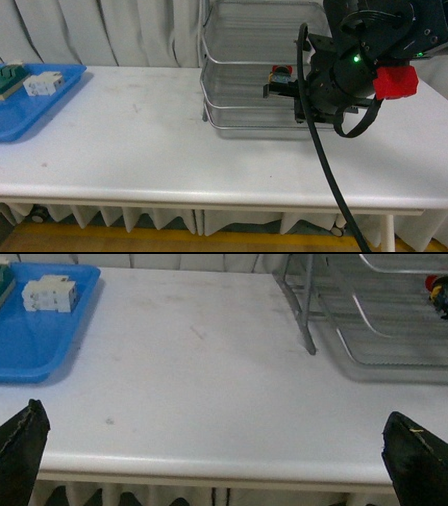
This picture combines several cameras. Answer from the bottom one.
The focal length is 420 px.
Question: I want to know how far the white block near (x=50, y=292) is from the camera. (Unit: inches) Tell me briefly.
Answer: The depth is 25.2 in.

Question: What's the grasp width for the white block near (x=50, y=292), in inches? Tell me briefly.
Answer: The white block near (x=50, y=292): about 3.3 in.

